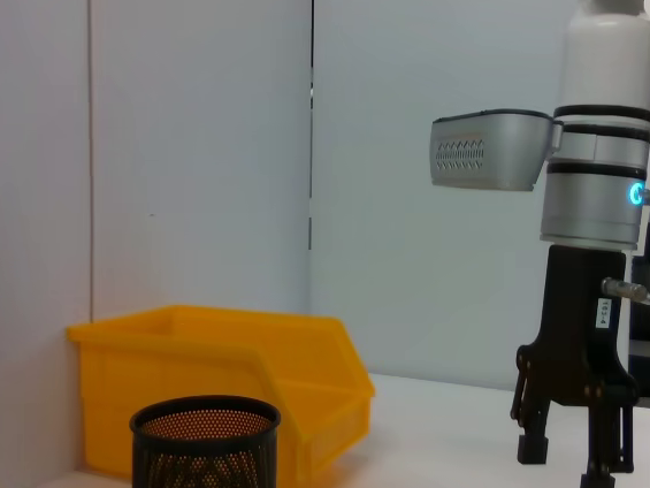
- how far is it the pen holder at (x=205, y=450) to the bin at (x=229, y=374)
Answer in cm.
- 15.4 centimeters
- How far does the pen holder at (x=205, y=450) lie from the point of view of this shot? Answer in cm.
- 35.6 centimeters
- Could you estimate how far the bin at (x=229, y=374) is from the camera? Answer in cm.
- 51.0 centimeters
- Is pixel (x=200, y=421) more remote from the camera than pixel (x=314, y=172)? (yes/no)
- No
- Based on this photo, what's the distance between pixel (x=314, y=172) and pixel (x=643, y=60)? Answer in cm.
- 54.9 centimeters
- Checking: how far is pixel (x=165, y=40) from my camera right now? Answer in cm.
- 66.4 centimeters
